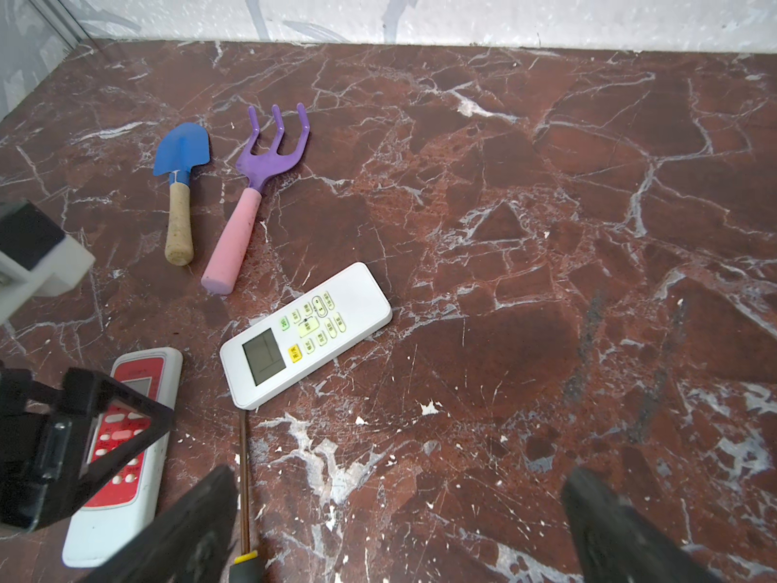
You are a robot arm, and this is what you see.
Which of the white remote control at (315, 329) or the blue shovel has the larger y coordinate if y increases upward in the image?

the blue shovel

If this photo were flipped left to right, would the white remote control appear to the left or right of the blue shovel?

left

Suppose the image is mirrored top-to-bottom; is the white remote control then positioned lower in it than the blue shovel?

no

If the image were rotated 180 degrees in its own plane, which side of the blue shovel would the white remote control be on, right or left?

left

If a flash went off at the camera, which object would its light reach last, the blue shovel or the white remote control?

the blue shovel

